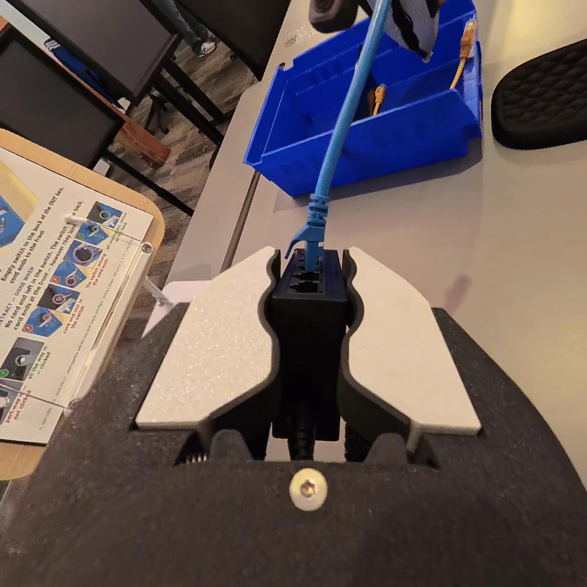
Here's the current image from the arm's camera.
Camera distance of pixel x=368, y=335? 3.3 inches
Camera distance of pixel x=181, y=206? 47.8 inches
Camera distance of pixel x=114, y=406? 2.7 inches
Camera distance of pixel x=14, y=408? 13.5 inches
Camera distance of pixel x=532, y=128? 11.5 inches
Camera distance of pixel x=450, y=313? 11.7 inches
